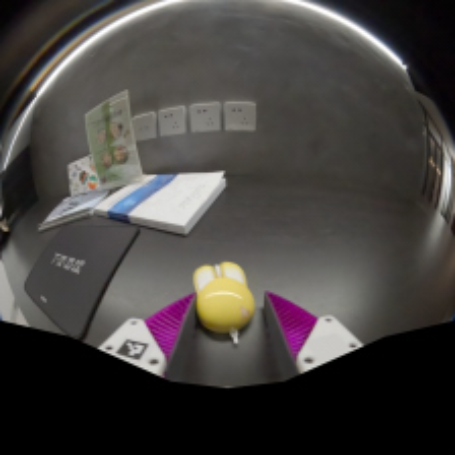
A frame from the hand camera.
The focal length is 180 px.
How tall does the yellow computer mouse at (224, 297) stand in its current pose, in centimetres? ~5.0 cm
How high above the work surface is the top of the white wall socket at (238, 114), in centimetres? ~23.1 cm
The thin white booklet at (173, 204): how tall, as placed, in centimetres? ~3.6 cm
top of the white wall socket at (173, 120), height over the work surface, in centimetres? ~22.3 cm
